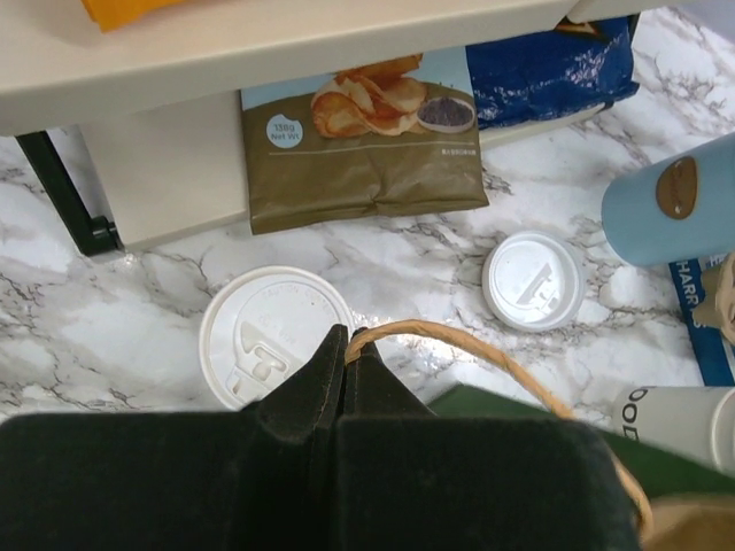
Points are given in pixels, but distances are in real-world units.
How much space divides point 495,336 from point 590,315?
4.58 inches

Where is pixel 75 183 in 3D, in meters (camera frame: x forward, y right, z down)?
(0.322, -0.214, -0.071)

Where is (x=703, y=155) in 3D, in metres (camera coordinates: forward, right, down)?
(0.384, 0.288, -0.108)

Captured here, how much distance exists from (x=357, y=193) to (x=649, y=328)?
360 mm

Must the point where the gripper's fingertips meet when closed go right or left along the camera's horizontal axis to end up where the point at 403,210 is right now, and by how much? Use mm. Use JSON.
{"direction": "right", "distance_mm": 32}

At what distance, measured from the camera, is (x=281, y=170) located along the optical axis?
335 mm

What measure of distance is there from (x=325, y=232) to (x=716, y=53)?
57.0 cm

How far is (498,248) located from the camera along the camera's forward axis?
0.400 metres

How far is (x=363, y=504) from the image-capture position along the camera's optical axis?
3.0cm

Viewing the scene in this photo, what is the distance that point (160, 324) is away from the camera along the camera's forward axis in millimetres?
335

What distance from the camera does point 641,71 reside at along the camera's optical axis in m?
0.523

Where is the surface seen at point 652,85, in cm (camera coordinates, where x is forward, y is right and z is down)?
(52.6, 33.4, -23.1)

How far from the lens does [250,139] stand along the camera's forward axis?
1.098ft

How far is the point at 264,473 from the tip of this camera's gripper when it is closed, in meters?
0.104

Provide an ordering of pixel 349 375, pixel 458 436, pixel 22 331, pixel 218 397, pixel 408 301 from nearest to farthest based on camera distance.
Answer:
pixel 458 436 → pixel 349 375 → pixel 218 397 → pixel 22 331 → pixel 408 301

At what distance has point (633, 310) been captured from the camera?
477 millimetres

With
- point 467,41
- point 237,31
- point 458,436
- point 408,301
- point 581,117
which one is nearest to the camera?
point 458,436

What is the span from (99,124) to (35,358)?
0.556 feet

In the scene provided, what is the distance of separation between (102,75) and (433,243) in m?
0.317

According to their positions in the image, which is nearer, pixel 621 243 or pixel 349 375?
pixel 349 375

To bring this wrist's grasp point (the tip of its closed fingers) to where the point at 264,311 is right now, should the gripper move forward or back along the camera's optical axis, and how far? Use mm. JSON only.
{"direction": "forward", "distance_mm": 97}

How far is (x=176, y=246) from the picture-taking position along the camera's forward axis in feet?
1.133

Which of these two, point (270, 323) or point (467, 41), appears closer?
point (467, 41)

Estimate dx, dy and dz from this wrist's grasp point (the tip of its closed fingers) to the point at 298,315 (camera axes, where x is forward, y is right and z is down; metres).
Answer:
(0.102, -0.034, 0.000)

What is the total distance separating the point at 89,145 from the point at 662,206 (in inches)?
18.73

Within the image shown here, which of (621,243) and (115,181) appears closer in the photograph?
(115,181)

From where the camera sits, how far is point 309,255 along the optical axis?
0.377 metres
